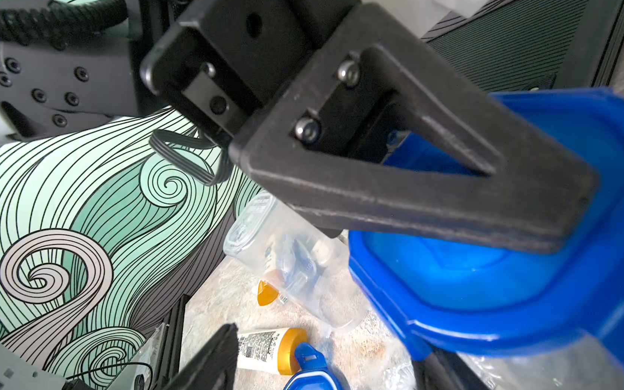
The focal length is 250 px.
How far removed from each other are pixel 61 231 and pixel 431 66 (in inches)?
27.80

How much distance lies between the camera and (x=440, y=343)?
66mm

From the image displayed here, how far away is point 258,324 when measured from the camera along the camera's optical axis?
1.162ft

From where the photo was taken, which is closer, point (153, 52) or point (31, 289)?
point (153, 52)

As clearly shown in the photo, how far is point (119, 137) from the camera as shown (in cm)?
51.6

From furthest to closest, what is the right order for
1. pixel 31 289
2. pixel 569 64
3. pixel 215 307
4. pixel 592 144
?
pixel 31 289, pixel 215 307, pixel 569 64, pixel 592 144

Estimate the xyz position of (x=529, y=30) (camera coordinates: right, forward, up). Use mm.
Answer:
(219, 245, 155)

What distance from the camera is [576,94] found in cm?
7.1

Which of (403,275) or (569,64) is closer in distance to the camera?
(403,275)

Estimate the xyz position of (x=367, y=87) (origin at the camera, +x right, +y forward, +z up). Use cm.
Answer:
(1.9, 8.4, 3.4)

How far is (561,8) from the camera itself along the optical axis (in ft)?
0.768

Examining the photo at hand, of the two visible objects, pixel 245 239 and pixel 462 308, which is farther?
pixel 245 239

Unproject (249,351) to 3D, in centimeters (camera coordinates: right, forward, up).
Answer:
(-7.2, 29.6, -16.9)

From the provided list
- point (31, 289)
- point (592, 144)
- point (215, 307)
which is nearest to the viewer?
point (592, 144)

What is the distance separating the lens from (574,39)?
196mm

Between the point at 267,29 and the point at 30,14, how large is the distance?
116 millimetres

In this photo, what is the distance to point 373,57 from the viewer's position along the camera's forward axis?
0.260 ft

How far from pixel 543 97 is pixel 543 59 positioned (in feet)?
0.651

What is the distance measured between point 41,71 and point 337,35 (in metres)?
0.143

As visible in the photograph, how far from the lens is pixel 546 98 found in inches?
2.98

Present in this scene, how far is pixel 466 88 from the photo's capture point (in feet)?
0.216

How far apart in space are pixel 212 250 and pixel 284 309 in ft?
1.236

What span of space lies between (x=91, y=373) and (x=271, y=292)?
0.615 metres
